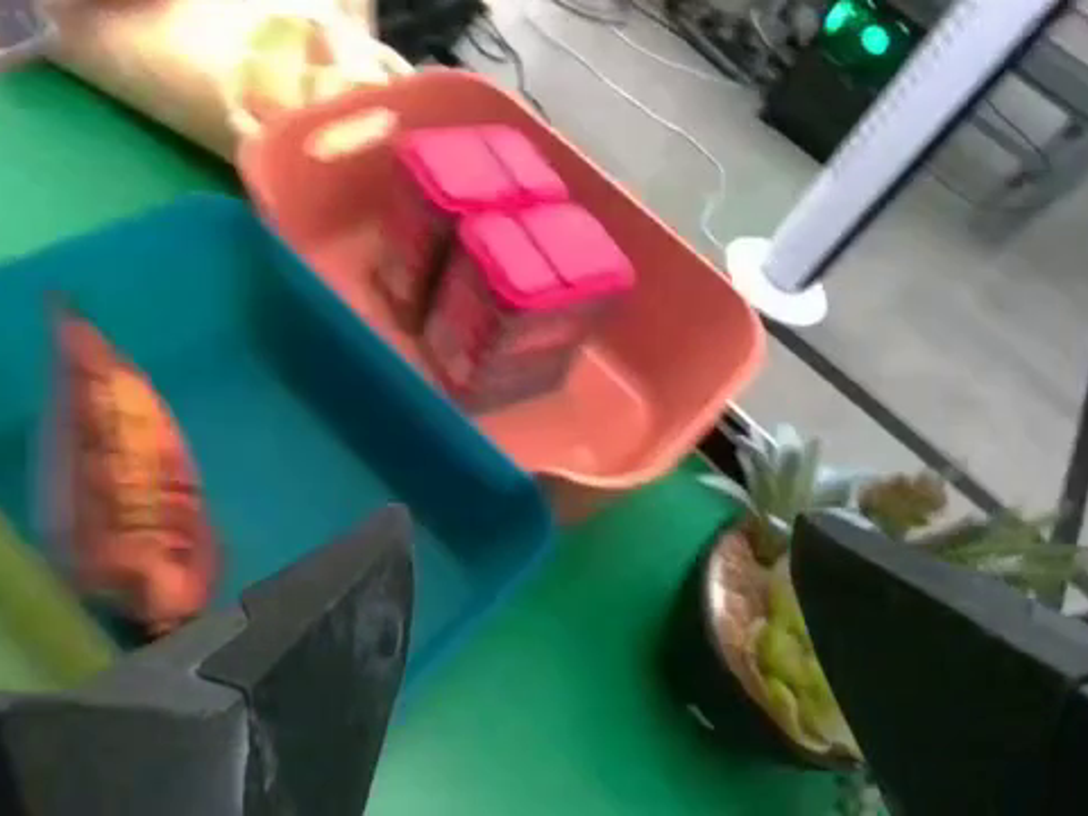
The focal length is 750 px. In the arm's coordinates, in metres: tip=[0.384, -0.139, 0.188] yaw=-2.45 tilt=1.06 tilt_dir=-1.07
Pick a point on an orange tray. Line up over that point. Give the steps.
Orange tray: pixel (601, 434)
Where the gripper would land: (397, 795)
Offset right in the image ≈ 0.078 m
Offset up in the image ≈ 0.162 m
Image right, in the arm's axes = (cos(yaw), sin(yaw)) = (cos(-2.45), sin(-2.45)) = (-0.770, -0.638)
Image up, in the arm's axes = (-sin(yaw), cos(yaw)) = (0.638, -0.770)
Move = offset right × image right + offset up × image up = 0.078 × (-0.770, -0.638) + 0.162 × (0.638, -0.770) = (0.043, -0.175) m
New position = tip + move = (0.384, -0.139) + (0.043, -0.175) = (0.427, -0.314) m
Distance to move = √(0.043² + (-0.175)²) = 0.180 m
Already lined up (within 0.02 m)? 0.180 ≥ 0.02, so no
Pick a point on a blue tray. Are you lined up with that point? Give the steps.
Blue tray: pixel (329, 438)
Where the gripper would land: (397, 795)
Offset right in the image ≈ -0.046 m
Offset up in the image ≈ 0.130 m
Image right, in the arm's axes = (cos(yaw), sin(yaw)) = (cos(-2.45), sin(-2.45)) = (-0.770, -0.638)
Image up, in the arm's axes = (-sin(yaw), cos(yaw)) = (0.638, -0.770)
Move = offset right × image right + offset up × image up = -0.046 × (-0.770, -0.638) + 0.130 × (0.638, -0.770) = (0.118, -0.071) m
New position = tip + move = (0.384, -0.139) + (0.118, -0.071) = (0.502, -0.210) m
Distance to move = √(0.118² + (-0.071)²) = 0.138 m
Lined up (within 0.02 m)? 0.138 ≥ 0.02, so no
